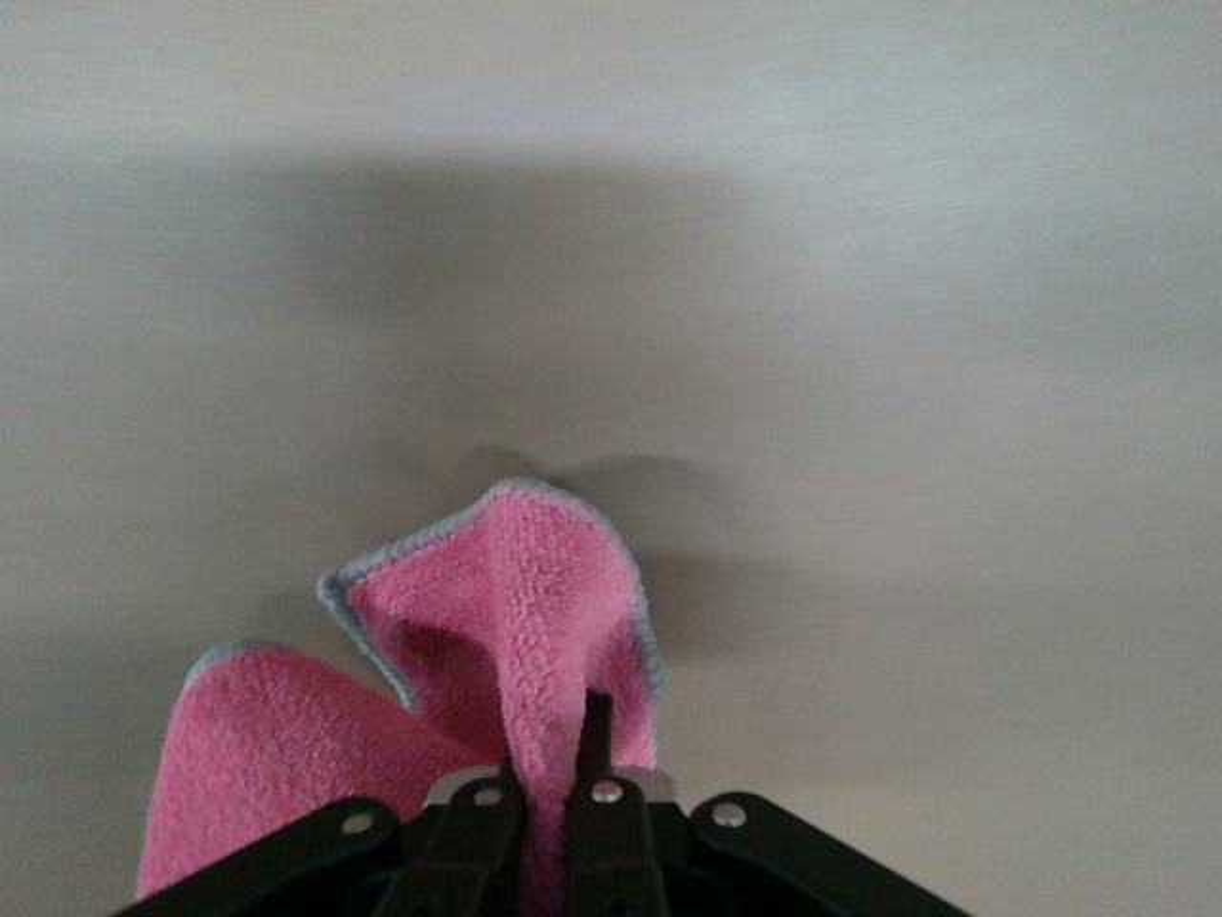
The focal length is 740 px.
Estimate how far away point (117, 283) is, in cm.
16.8
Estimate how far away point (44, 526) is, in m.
0.19
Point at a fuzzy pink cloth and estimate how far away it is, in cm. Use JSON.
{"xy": [506, 610], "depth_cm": 14.2}
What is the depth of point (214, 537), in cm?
18.8
